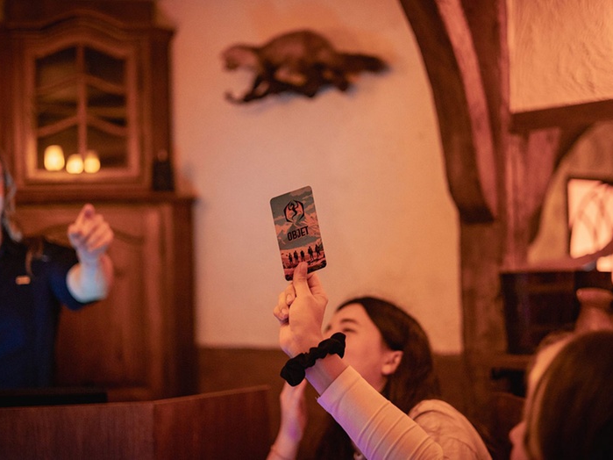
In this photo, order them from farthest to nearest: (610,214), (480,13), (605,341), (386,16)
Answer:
(610,214) > (386,16) > (480,13) > (605,341)

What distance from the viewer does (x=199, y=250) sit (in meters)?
4.48

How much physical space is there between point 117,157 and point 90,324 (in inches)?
36.8

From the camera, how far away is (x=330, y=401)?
1.34 metres

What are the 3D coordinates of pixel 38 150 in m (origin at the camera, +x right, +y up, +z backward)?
(-1.49, 0.44, -4.36)

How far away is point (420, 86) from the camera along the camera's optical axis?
3.94m

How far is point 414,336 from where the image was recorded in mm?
2038

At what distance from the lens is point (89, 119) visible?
14.2 ft

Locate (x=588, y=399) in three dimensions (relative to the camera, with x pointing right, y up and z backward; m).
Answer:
(0.36, -0.22, -1.01)

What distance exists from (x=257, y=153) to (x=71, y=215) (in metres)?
1.05

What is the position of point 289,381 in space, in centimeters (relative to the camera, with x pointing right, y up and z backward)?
(-3, -26, -137)

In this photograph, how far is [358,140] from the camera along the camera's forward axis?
13.4ft

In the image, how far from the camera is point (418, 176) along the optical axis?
3969 mm

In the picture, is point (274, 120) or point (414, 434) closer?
point (414, 434)

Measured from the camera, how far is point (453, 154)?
10.3ft

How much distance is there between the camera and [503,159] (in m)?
3.17

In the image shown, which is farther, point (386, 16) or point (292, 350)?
point (386, 16)

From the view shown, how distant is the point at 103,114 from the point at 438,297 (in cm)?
209

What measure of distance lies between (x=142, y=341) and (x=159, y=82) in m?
1.45

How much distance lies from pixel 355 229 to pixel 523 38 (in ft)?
4.78

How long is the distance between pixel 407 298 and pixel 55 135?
2135 mm

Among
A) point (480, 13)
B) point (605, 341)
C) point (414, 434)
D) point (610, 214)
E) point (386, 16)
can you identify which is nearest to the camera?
point (605, 341)

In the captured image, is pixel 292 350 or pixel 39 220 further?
pixel 39 220
